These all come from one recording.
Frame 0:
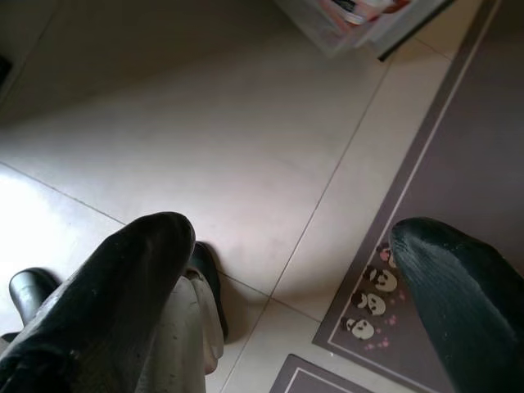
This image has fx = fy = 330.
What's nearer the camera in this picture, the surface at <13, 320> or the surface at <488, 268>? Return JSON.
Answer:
{"estimate": "surface at <488, 268>"}
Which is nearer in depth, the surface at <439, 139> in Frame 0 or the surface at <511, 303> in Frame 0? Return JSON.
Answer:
{"estimate": "surface at <511, 303> in Frame 0"}
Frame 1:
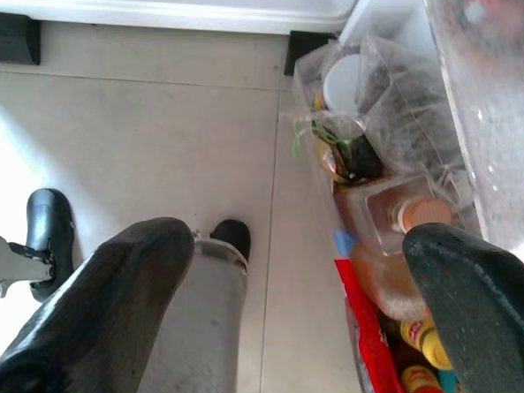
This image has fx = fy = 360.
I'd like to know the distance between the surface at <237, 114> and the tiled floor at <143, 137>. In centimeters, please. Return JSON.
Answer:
{"estimate_cm": 16}
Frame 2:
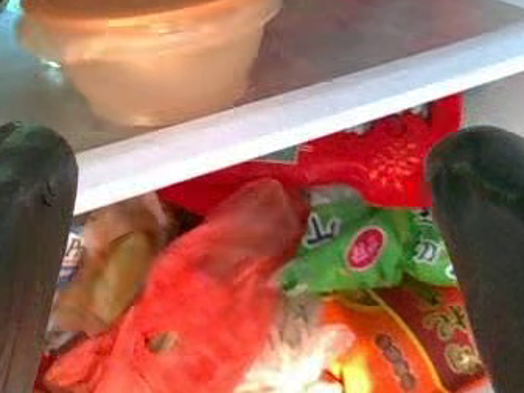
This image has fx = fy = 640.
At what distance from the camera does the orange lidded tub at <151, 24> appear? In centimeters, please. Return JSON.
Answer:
{"estimate_cm": 25}
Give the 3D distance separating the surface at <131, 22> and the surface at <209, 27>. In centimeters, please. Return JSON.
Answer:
{"estimate_cm": 3}
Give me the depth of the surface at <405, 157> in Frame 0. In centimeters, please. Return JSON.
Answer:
{"estimate_cm": 64}
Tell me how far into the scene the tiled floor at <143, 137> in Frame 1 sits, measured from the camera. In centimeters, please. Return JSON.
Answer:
{"estimate_cm": 60}
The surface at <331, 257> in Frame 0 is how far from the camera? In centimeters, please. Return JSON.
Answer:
{"estimate_cm": 63}
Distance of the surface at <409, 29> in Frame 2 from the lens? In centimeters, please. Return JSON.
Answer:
{"estimate_cm": 36}
